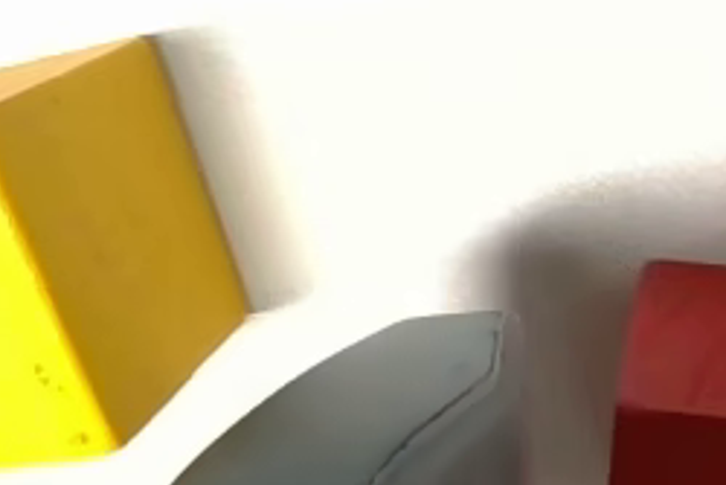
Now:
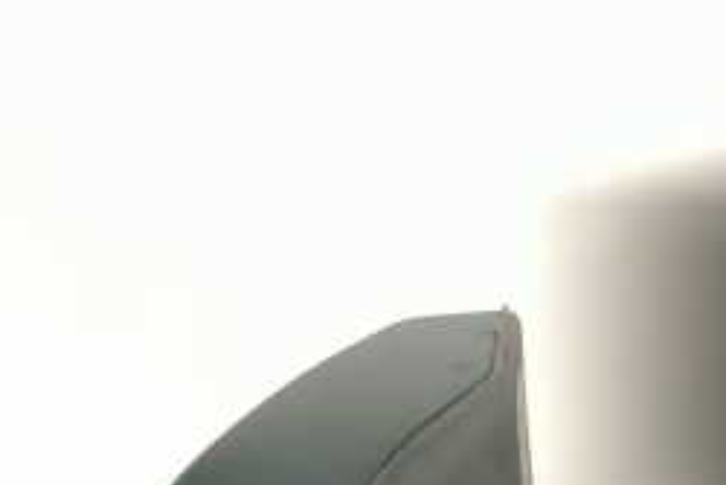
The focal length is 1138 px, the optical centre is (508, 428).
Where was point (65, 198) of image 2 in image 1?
out of view
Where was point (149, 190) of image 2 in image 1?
out of view
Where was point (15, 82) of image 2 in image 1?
out of view
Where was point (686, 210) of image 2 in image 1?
out of view
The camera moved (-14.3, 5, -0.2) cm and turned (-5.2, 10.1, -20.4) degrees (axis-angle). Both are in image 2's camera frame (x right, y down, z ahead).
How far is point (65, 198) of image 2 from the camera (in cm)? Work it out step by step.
Match in image 1: out of view, so can't triangulate
Depth by eye ~ 23.3 cm
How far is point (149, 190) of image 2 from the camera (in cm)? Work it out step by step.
Match in image 1: out of view, so can't triangulate
Depth by eye ~ 22.7 cm
